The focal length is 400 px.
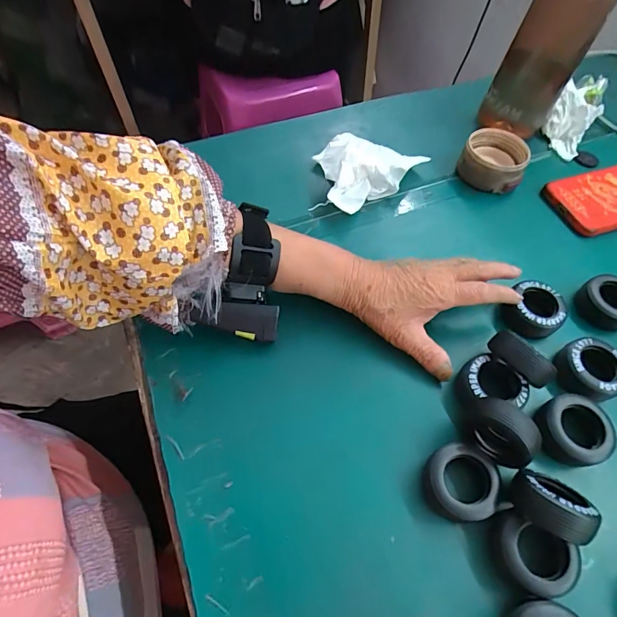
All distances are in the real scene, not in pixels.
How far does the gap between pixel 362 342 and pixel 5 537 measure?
25.0 cm

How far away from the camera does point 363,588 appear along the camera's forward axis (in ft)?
0.818

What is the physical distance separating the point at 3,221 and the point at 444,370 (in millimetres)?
298

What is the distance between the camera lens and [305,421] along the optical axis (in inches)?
12.08

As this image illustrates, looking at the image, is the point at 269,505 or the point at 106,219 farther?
the point at 269,505

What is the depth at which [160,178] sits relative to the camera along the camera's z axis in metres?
0.242

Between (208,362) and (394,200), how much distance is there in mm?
262

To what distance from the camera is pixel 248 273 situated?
0.288 meters

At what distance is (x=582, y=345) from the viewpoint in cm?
32.6

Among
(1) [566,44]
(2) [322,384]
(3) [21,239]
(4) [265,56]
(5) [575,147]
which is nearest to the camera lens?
(3) [21,239]

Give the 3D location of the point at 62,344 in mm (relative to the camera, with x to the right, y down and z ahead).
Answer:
(-649, 95, 1062)

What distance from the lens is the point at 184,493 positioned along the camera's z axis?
271mm

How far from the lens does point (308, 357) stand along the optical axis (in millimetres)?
327

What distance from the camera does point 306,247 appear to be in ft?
1.036

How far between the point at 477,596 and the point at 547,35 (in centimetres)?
51.6

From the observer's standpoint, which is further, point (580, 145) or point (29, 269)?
point (580, 145)

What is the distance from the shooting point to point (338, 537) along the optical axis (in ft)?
0.865

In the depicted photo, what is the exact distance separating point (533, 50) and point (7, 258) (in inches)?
20.55

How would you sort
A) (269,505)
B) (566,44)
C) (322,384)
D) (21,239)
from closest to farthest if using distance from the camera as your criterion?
(21,239) < (269,505) < (322,384) < (566,44)

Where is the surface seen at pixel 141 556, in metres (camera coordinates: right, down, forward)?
(-0.133, 0.198, 0.322)

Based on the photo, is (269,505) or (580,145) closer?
(269,505)

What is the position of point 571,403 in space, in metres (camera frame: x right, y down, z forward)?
(0.195, 0.070, 0.299)

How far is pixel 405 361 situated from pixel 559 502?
139 mm
